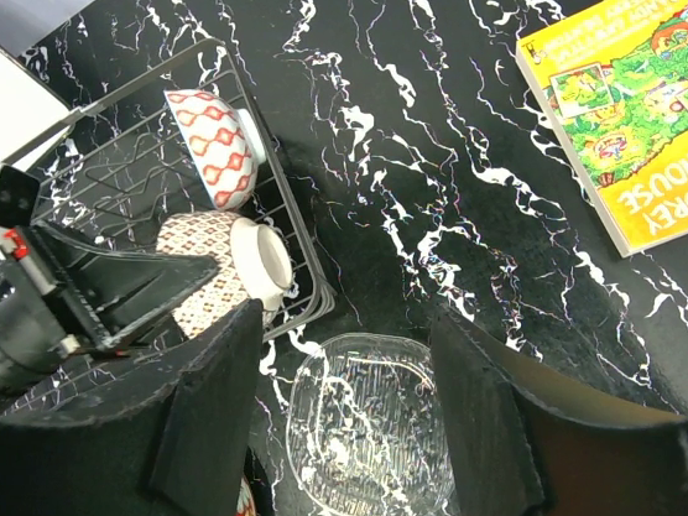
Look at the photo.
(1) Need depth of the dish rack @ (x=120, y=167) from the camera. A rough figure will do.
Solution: 0.54 m
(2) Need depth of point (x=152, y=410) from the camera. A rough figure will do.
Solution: 0.07 m
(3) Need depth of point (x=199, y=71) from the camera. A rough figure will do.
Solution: 0.54 m
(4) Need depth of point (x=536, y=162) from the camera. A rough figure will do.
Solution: 0.41 m
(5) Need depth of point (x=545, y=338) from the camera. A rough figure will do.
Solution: 0.38 m
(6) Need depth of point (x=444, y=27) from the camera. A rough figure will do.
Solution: 0.46 m
